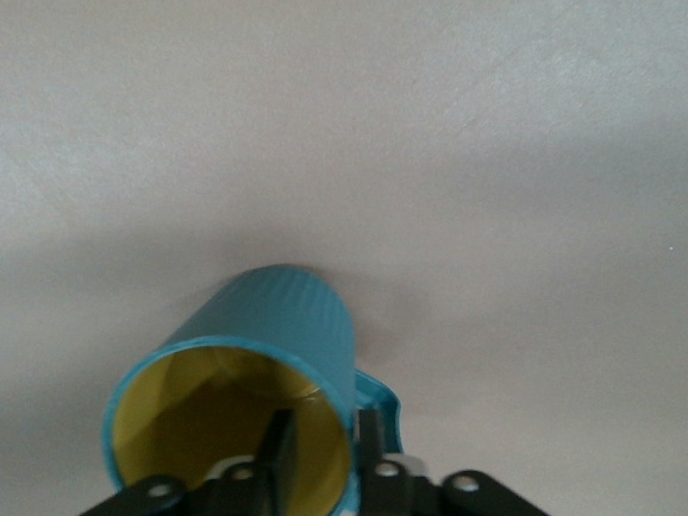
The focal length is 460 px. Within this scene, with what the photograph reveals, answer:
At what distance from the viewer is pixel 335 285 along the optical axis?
235 mm

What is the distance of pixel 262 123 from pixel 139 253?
9.0 cm

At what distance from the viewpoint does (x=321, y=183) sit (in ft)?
0.736

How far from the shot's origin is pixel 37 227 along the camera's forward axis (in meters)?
0.233

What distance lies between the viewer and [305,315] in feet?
0.592

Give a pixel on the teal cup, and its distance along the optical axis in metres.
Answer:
[257, 371], 0.235 metres

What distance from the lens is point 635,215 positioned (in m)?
0.223

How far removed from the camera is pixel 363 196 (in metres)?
0.225

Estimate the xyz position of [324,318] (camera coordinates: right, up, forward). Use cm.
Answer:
(-0.8, -2.5, 19.3)

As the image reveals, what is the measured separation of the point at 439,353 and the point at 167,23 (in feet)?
0.677

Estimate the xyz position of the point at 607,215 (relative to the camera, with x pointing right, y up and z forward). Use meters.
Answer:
(0.130, 0.021, 0.223)

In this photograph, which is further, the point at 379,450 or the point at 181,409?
the point at 181,409

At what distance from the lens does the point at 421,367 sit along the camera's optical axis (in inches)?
9.49

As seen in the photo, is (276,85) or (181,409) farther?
(276,85)

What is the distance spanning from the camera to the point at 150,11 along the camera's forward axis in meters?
0.212

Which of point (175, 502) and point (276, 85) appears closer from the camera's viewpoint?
point (175, 502)

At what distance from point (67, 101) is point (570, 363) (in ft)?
0.928

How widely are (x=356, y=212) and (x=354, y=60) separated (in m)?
0.070
